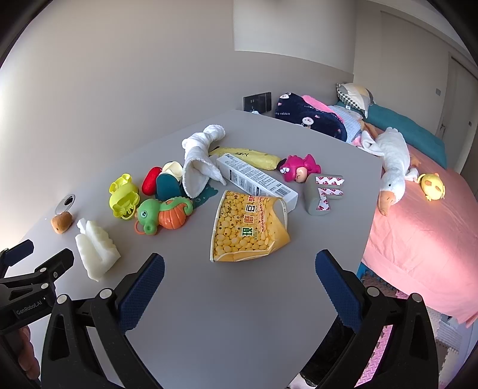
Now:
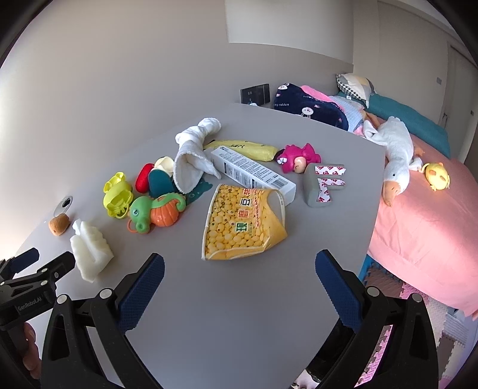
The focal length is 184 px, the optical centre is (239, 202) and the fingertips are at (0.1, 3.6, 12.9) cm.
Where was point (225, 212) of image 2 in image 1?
[231, 217]
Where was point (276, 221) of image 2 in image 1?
[281, 227]
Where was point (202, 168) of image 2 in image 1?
[208, 174]
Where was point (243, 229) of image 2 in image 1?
[248, 234]
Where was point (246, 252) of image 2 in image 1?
[252, 254]
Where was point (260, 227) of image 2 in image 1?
[265, 232]
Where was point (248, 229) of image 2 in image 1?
[253, 234]
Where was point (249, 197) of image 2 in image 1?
[254, 203]
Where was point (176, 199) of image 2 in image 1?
[184, 203]
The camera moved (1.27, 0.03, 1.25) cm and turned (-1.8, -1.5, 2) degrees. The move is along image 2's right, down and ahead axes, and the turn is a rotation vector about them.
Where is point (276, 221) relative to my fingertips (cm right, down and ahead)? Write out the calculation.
Same point in image 1: (281, 227)
Lens distortion: small
Without the rotation = (281, 227) rotated by (1.8, 1.5, -2) degrees = (287, 220)
Shift in x = 287 - 276 = 11 px
Pixels from centre = 287 - 239 = 48 px
Depth = (focal length · move right - pixels from centre · move ahead) / shift = (184 · 1.27 - 48 · 1.25) / 11 = (233.68 - 60) / 11 = 173.68 / 11 = 15.8 cm
Right of the camera = (x - centre x) · depth / focal length = (276 - 239) · 15.8 / 184 = 3.2 cm
Down from the camera = (y - centre y) · depth / focal length = (221 - 202) · 15.8 / 184 = 1.6 cm
From the fingertips = (right, down, depth) - fingertips = (3.2, 1.6, 15.8) - (0.1, 3.6, 12.9) = (3.1, -2.0, 2.9) cm
Is that point where the fingertips would close? no
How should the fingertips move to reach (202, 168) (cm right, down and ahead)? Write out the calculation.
Same point in image 1: (208, 174)
Lens distortion: too large to triangulate
Estimated depth ≈ 24.8 cm
Right of the camera ≈ -5.2 cm
Down from the camera ≈ -4.7 cm
From the fingertips = (right, down, depth) - fingertips = (-5.2, -4.7, 24.8) - (0.1, 3.6, 12.9) = (-5.3, -8.3, 11.9) cm
Is that point where the fingertips would close? no
